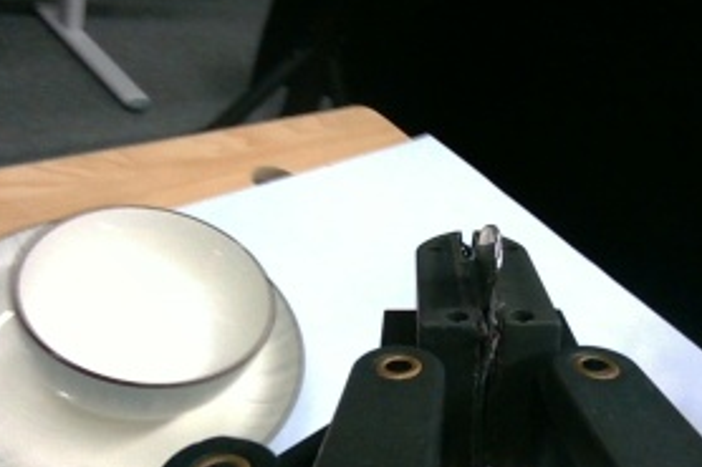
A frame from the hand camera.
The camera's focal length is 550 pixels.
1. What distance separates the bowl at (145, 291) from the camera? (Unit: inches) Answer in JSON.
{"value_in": 11.7}
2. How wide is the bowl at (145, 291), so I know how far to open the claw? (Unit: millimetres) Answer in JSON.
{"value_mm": 106}
